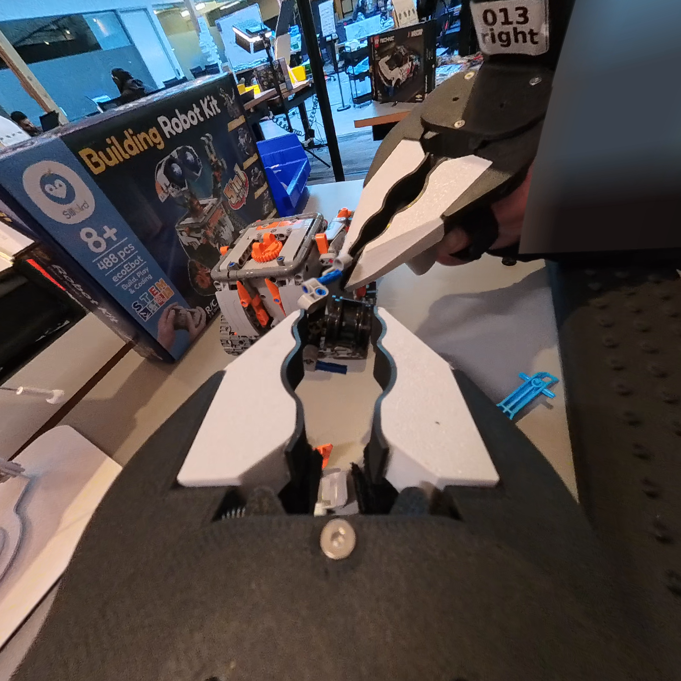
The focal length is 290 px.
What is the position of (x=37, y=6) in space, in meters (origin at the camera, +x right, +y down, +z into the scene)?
(-4.488, -4.950, 4.231)

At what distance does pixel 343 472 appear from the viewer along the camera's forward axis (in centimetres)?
21.2

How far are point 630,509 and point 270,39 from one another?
340.9cm

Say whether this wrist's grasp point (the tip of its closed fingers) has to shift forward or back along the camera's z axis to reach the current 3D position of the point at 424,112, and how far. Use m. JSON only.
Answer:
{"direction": "forward", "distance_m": 0.026}

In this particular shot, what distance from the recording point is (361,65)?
4236 millimetres

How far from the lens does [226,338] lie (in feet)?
1.00

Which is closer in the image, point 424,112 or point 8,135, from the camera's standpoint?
point 424,112

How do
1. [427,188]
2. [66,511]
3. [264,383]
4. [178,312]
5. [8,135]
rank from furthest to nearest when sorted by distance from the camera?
[8,135] > [178,312] > [66,511] > [427,188] > [264,383]

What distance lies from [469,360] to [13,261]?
0.37 metres

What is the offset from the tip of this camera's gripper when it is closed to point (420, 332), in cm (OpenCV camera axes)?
(8.4, 0.7, 15.1)

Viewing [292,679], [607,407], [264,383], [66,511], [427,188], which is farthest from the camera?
[66,511]

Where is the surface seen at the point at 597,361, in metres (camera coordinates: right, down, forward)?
(0.197, 0.016, 0.218)

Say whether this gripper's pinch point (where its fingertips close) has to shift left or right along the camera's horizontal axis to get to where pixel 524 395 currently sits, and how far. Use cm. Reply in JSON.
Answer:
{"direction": "right", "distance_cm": 14.1}

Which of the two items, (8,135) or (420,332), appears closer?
(420,332)

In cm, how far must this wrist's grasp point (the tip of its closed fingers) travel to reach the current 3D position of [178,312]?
28.1

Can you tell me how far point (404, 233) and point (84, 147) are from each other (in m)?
0.29

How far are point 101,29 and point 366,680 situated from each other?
8.03m

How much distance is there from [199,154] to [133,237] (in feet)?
0.45

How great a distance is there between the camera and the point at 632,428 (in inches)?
7.21

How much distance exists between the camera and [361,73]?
4.17 metres

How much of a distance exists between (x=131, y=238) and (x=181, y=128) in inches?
5.68

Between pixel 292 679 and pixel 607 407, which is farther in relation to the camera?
pixel 607 407

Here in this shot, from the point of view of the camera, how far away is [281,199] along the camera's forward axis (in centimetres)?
52.0

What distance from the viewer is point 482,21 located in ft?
0.49

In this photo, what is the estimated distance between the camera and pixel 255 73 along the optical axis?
244.6 centimetres

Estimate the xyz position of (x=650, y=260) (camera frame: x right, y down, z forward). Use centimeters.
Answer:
(29.3, -7.5, 27.1)

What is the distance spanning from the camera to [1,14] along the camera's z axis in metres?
4.03
